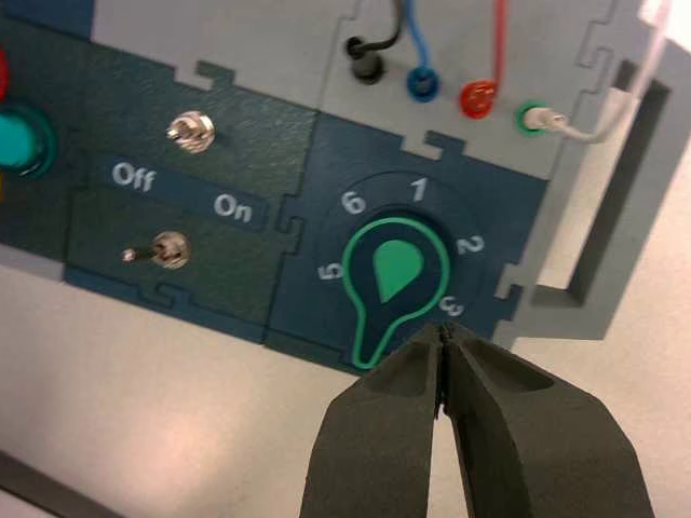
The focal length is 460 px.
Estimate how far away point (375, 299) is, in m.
0.182
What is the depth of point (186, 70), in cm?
18.8
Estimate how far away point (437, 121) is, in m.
0.186
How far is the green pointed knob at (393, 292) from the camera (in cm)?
18.2
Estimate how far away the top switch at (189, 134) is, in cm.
19.7
